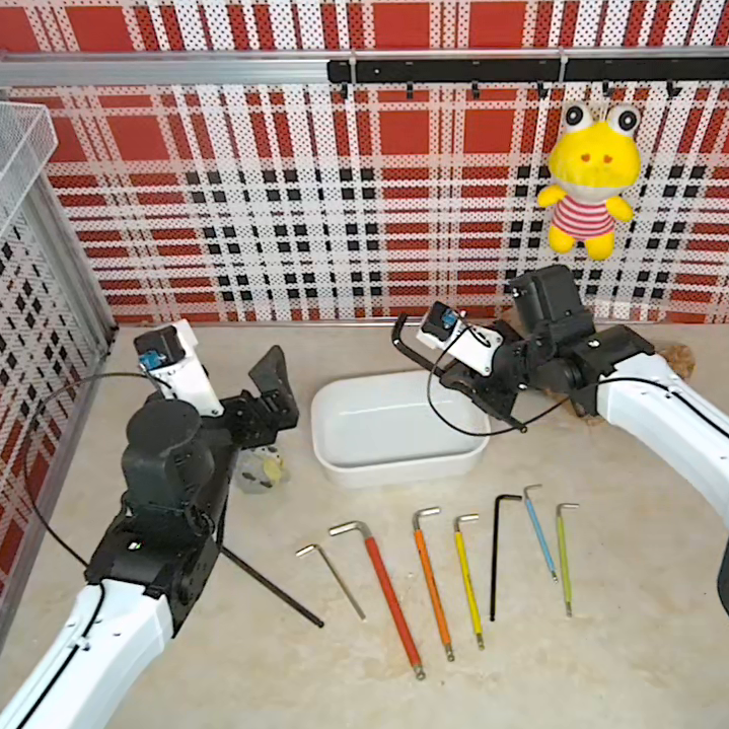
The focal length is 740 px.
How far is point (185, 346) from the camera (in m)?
0.661
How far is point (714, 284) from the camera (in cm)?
123.6
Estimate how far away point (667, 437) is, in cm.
62.1
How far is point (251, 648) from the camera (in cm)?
90.8
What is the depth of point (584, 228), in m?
1.026
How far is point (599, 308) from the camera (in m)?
1.280
